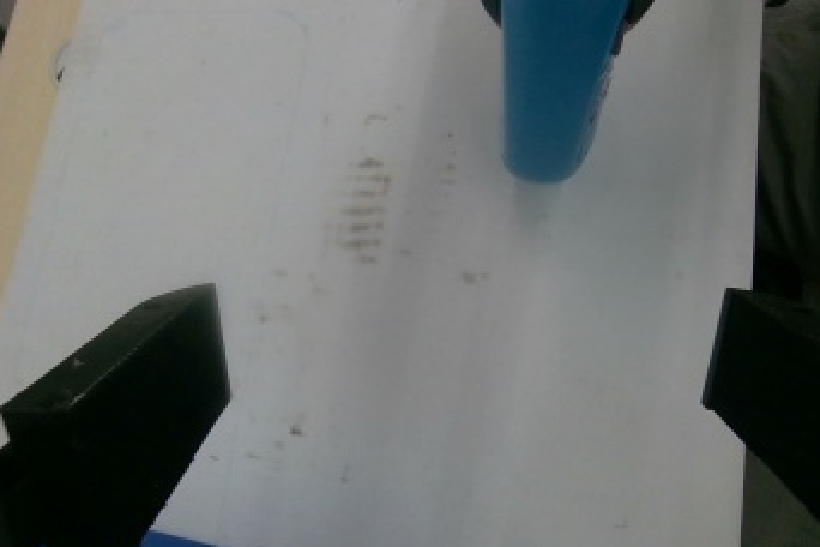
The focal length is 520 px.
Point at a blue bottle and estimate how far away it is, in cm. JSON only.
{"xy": [562, 32], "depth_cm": 17.5}
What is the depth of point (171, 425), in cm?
7.7
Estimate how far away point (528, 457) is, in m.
0.298
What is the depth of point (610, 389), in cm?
29.8
